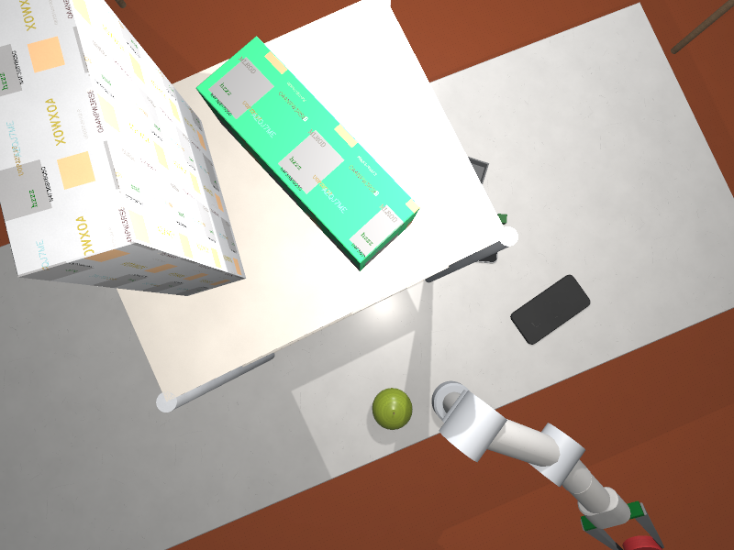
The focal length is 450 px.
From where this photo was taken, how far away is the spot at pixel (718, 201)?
It's roughly 0.968 m from the lens.
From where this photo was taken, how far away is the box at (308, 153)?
It's roughly 0.372 m from the lens.
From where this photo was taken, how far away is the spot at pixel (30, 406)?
It's roughly 0.902 m from the lens.
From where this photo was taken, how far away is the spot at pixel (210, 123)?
It's roughly 0.447 m from the lens.
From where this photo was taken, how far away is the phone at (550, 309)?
It's roughly 0.932 m from the lens.
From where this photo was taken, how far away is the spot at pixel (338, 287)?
It's roughly 0.435 m from the lens.
